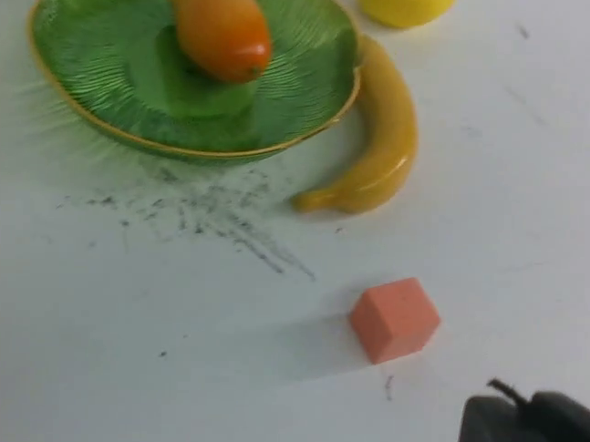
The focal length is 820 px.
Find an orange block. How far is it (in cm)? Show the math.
Pixel: (395, 320)
Edges: (359, 337), (429, 301)
Span in pixels = sqrt((429 - 359)^2 + (337 - 301)^2) = 79 px
Physical span ≈ 4.8 cm
Distance from the camera = focal length * physical span / span in pixels = 820 * 4.8 / 79 = 49.8 cm
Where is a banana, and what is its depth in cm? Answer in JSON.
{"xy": [370, 180], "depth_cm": 55.7}
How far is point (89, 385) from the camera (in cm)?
46.9
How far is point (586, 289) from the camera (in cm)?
57.9
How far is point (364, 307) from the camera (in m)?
0.508
